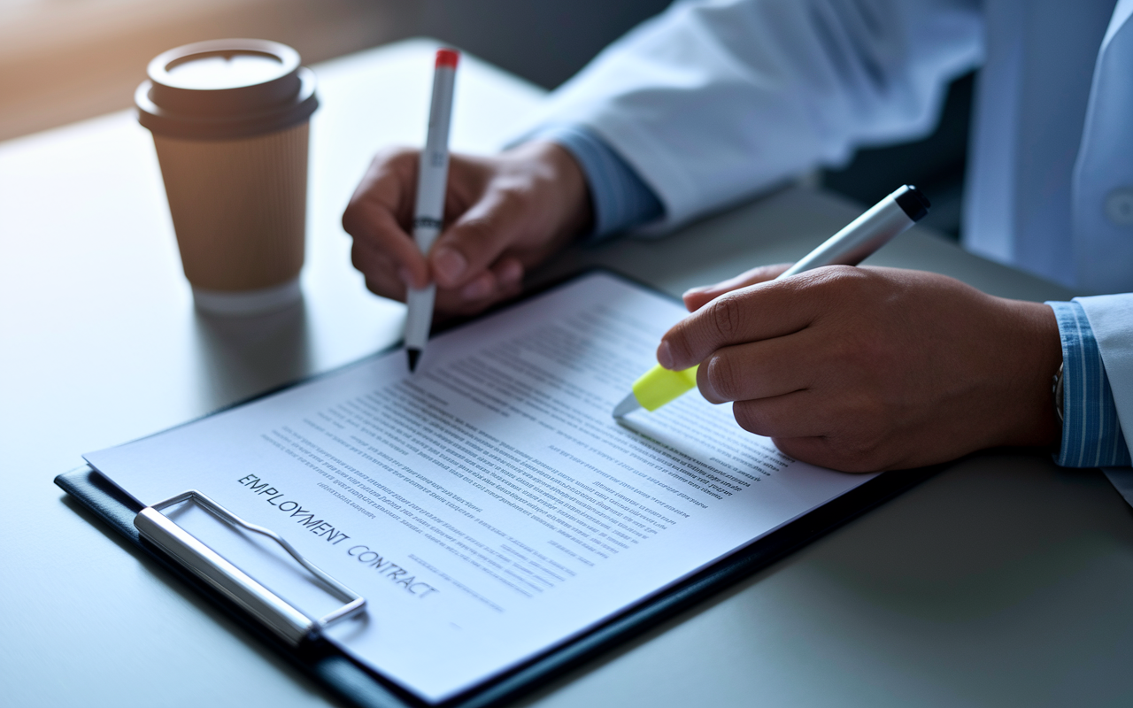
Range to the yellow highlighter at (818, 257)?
0.557 meters
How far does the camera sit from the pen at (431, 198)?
0.634 meters
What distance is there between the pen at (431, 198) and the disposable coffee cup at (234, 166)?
0.087 meters
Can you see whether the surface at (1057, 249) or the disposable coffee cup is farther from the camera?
The surface at (1057, 249)
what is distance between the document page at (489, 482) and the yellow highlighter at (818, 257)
0.159 meters
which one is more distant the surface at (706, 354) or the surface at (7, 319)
The surface at (7, 319)
